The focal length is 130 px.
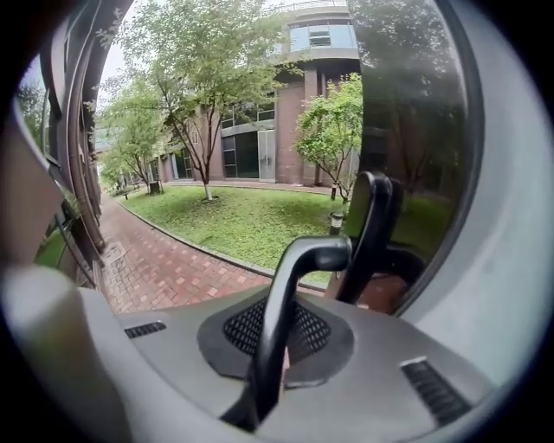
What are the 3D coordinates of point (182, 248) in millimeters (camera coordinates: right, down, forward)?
(-1607, 515, 1832)

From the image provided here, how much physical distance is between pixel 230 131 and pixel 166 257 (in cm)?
720.4

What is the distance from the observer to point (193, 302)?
1.05 m

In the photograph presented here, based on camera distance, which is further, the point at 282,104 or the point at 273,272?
the point at 282,104

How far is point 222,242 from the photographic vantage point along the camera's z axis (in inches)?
77.64

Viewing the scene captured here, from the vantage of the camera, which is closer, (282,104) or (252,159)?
(282,104)

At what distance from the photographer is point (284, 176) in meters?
6.27

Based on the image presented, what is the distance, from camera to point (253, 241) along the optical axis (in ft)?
6.54

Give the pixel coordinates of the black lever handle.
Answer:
(278,310)

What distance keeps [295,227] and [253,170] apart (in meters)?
5.43

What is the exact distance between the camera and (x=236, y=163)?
6.94 meters

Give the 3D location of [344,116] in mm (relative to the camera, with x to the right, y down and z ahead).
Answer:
(920, -1435, 1434)

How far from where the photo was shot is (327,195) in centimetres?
424.9

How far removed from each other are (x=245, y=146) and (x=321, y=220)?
5998 mm

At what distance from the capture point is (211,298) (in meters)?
1.13

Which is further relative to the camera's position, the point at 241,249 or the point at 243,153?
the point at 243,153

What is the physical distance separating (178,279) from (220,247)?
744mm

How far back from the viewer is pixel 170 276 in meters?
1.31
